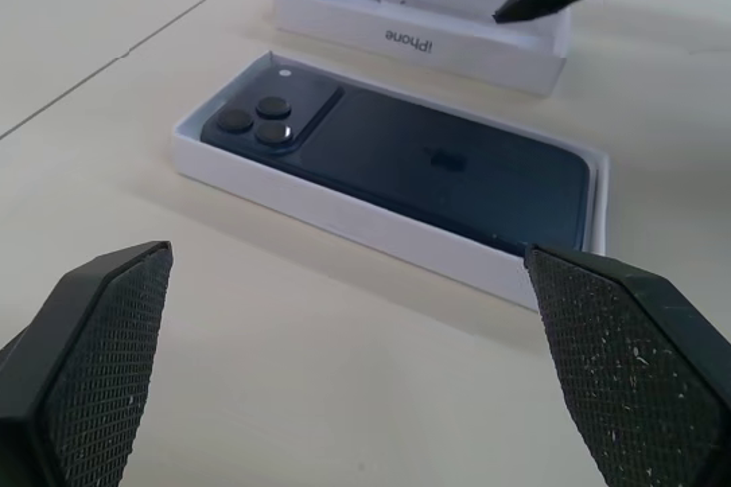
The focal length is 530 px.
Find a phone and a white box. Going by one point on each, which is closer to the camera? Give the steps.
Phone: at (423, 148), depth ≈ 22.4 cm
White box: at (342, 10), depth ≈ 32.1 cm
Compare the depths: 22.4 < 32.1
Closer: phone
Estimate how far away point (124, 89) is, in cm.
28.2
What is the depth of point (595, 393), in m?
0.079
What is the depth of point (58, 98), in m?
0.272
